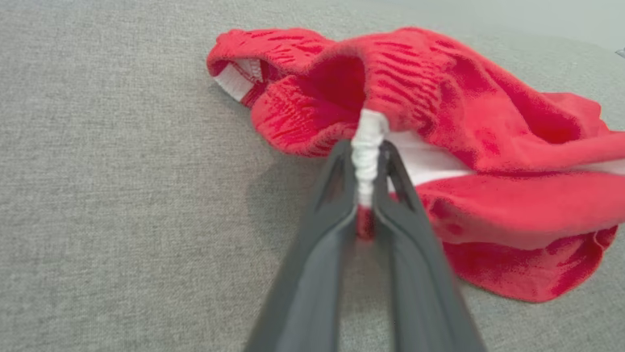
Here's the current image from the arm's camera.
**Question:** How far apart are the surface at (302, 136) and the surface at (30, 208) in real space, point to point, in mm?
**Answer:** 111 mm

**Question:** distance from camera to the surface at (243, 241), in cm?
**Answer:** 17.9 cm

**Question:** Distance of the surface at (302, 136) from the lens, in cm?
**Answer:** 16.4 cm

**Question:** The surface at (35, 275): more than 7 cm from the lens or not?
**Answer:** Yes

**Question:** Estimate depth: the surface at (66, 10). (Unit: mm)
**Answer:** 245 mm

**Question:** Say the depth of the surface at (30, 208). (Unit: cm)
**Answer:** 16.5 cm

